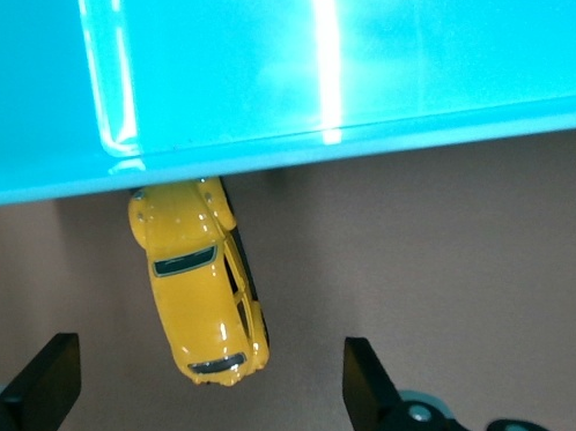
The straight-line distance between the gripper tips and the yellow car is 6.5 cm.
